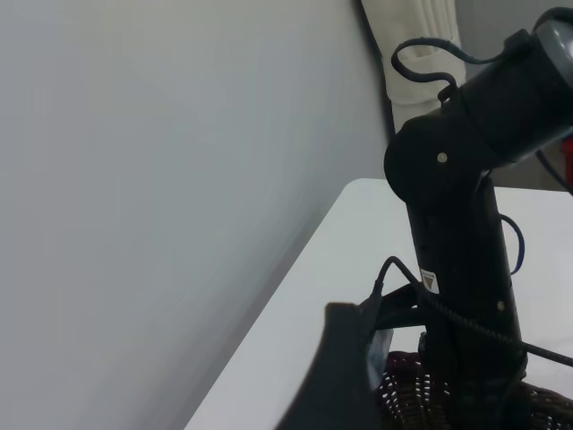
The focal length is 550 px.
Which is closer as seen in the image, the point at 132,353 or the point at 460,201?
the point at 460,201

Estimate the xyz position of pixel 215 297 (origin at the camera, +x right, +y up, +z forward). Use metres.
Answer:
(-0.136, -0.134, 0.965)

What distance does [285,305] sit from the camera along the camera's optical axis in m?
0.903

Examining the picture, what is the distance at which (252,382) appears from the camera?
2.675ft

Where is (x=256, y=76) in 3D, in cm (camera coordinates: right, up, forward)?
(-6.4, 25.8, 97.4)

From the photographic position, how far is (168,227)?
2.769 ft

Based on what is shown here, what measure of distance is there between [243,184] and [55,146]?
378mm

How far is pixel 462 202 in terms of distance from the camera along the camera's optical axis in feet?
1.261

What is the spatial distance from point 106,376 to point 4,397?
151 mm

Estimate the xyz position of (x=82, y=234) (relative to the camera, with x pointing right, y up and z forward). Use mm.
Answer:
(-272, -16, 717)

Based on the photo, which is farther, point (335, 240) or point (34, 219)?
point (335, 240)

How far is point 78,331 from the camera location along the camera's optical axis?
73.5 cm

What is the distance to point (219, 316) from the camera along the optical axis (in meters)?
0.983

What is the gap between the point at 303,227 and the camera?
46.73 inches

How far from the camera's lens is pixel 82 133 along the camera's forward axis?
69.4cm

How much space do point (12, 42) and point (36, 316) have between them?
1.054 ft

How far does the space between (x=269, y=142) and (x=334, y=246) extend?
0.240 meters

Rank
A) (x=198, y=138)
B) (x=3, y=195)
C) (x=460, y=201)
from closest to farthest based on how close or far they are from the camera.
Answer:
(x=460, y=201) < (x=3, y=195) < (x=198, y=138)

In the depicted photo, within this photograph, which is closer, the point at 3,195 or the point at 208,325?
the point at 3,195

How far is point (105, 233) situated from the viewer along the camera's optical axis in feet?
2.448

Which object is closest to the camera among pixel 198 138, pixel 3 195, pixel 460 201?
pixel 460 201

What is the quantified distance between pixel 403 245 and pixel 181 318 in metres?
0.382

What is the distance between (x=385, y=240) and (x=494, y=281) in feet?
1.677
